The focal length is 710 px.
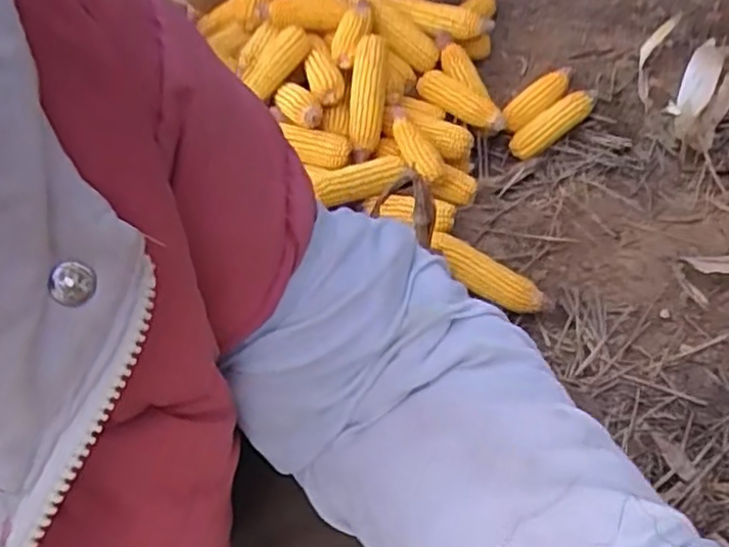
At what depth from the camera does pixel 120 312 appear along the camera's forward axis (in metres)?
0.202

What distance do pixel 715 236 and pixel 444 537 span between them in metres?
0.929

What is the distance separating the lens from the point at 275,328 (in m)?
0.311

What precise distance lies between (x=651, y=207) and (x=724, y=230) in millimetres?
113

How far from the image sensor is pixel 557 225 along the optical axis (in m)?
1.113

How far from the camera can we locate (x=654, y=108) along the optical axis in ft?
3.948

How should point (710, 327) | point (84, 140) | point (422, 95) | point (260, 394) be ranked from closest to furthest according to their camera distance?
point (84, 140), point (260, 394), point (710, 327), point (422, 95)

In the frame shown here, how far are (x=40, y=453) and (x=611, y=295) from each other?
0.984 meters

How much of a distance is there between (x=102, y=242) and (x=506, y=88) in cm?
114.5

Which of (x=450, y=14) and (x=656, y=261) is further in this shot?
(x=450, y=14)

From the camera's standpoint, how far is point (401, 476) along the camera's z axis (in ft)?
1.095

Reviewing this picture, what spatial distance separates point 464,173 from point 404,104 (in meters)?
0.169

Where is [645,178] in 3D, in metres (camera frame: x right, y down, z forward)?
(0.472, -0.159, 1.178)

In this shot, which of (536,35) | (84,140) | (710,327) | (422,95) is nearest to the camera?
(84,140)

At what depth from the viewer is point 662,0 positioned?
1.364m

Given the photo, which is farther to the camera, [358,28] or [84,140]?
[358,28]

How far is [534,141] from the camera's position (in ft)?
3.886

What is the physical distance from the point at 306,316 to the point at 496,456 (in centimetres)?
10.6

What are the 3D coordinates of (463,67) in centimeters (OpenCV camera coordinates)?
(16.4, -33.9, 117.8)

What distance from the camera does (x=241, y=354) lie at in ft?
1.019

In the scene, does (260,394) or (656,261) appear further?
(656,261)

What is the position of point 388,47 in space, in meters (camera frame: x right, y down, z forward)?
(0.040, -0.382, 1.212)

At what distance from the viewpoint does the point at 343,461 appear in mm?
351
